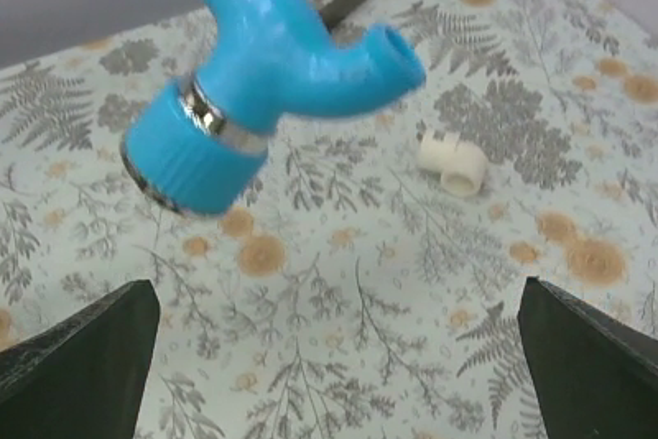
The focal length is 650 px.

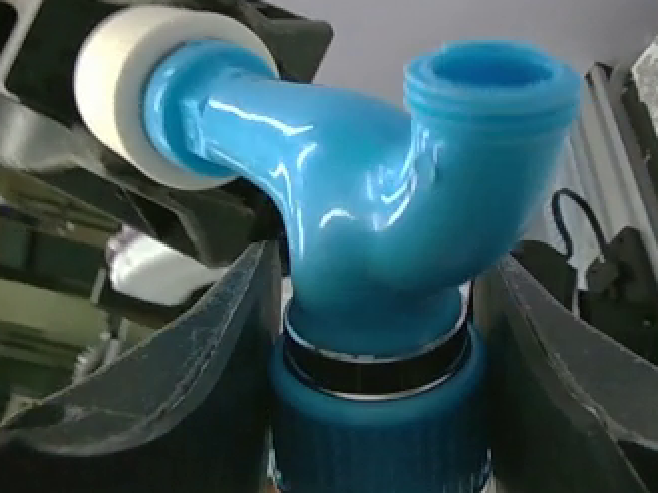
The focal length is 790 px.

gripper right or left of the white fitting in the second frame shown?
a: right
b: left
a
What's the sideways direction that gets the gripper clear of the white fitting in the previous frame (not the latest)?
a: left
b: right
a
